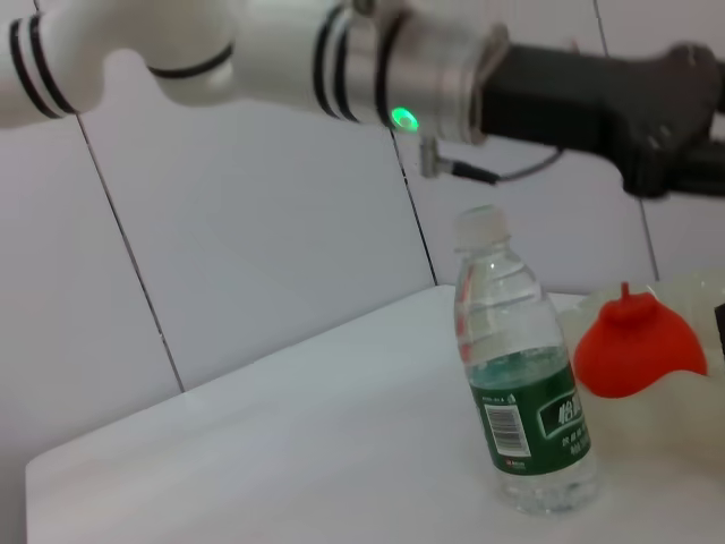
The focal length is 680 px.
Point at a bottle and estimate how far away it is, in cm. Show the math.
Location: (522, 385)
Edge pixels: (473, 210), (559, 511)
Size in the image = √((559 - 473)² + (511 - 210)²) = 313 px
Real size ≈ 18.0 cm
Depth = focal length × real size / size in the image = 680 × 18.0 / 313 = 39.1 cm
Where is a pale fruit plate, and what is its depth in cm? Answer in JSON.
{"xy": [663, 414], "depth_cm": 40.3}
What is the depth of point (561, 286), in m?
0.808
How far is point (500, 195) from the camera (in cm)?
84.3
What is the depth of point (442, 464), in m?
0.490
